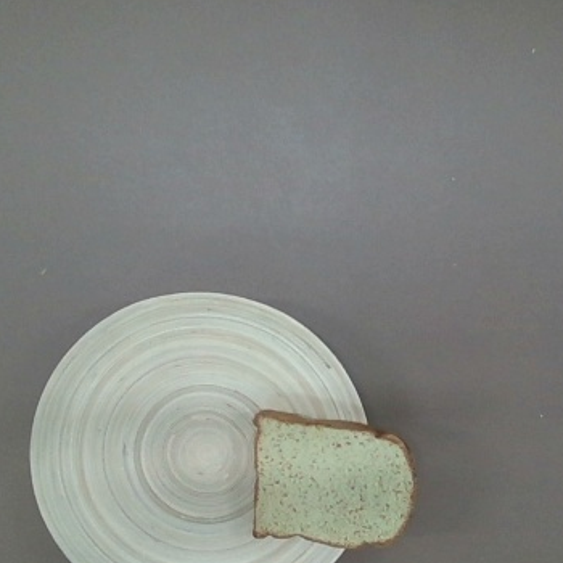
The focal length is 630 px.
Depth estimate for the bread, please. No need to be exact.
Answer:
~54 centimetres.
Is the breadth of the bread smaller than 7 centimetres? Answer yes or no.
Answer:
No.
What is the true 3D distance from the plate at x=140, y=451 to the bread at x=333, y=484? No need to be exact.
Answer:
~18 centimetres.
